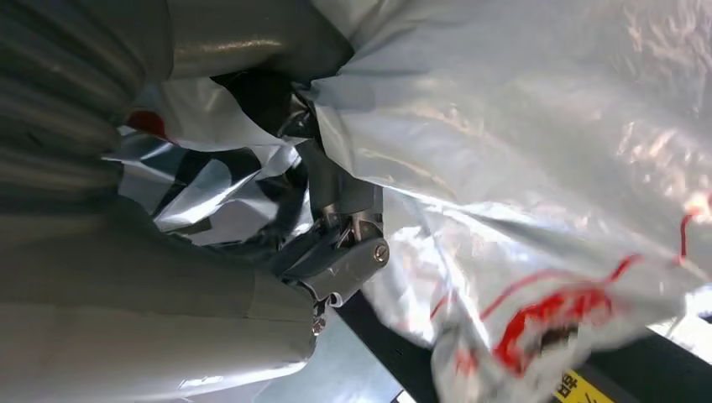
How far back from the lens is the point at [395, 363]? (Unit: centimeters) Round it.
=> 28 cm
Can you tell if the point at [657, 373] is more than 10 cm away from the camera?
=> yes
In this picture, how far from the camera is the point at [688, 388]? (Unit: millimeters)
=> 214 mm
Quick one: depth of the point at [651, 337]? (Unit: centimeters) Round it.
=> 24 cm
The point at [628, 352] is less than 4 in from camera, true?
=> no
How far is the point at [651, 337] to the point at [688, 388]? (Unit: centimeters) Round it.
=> 3 cm
